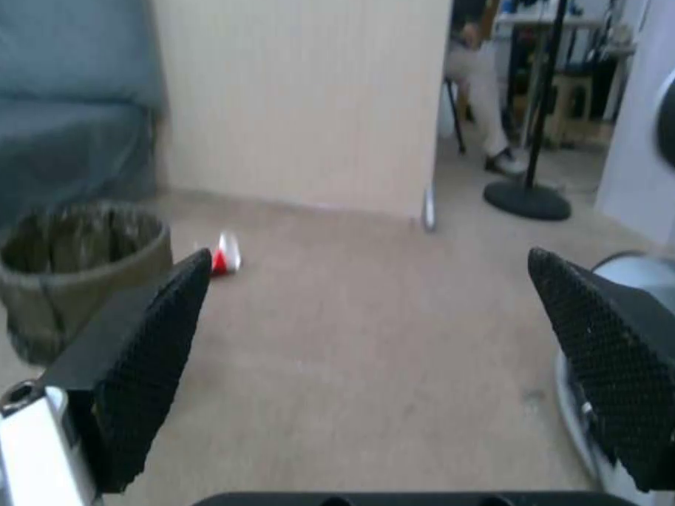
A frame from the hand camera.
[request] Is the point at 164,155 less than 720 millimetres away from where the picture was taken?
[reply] No
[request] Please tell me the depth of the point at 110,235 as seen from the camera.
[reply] 27.9 inches
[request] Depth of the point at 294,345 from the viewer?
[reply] 32.3 inches
